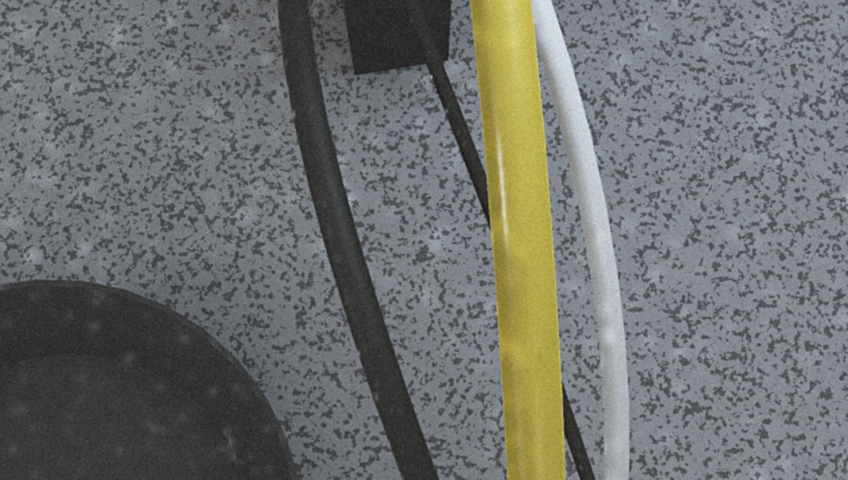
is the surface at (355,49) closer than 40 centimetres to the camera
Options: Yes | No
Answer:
No
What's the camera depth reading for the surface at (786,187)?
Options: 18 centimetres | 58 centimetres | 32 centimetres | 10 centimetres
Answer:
58 centimetres
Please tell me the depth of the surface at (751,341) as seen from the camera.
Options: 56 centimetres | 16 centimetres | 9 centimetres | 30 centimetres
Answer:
56 centimetres
